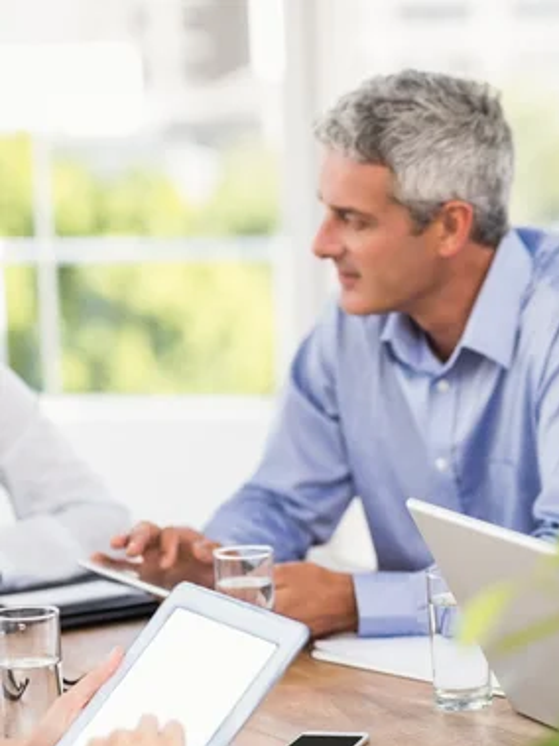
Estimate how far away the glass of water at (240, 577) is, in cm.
233.4
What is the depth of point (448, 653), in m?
2.19
